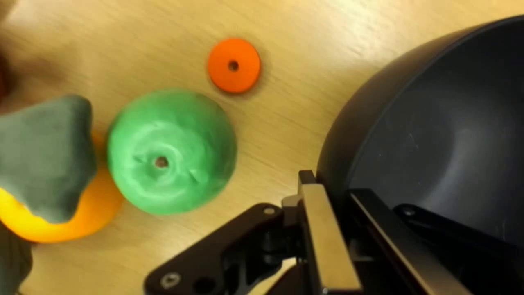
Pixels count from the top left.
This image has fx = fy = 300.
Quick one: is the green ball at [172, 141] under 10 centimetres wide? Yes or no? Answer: yes
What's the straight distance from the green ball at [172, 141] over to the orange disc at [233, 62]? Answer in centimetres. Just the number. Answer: 8.3
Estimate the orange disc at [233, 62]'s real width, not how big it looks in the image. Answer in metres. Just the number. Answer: 0.037
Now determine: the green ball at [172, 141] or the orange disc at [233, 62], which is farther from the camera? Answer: orange disc
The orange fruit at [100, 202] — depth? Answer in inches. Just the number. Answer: 7.5
